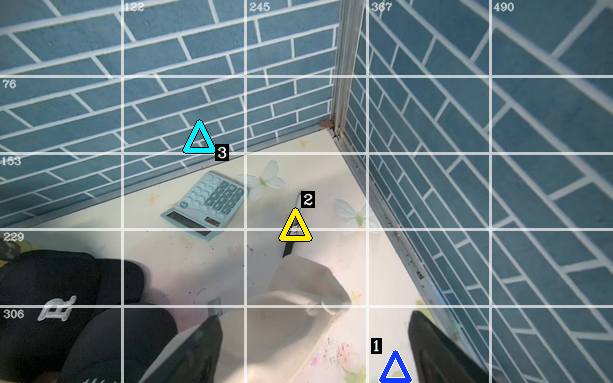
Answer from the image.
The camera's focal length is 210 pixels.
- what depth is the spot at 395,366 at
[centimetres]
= 36.9
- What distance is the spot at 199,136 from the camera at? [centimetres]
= 51.4
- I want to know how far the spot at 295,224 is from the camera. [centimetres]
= 47.4
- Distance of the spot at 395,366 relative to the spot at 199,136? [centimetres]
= 59.7
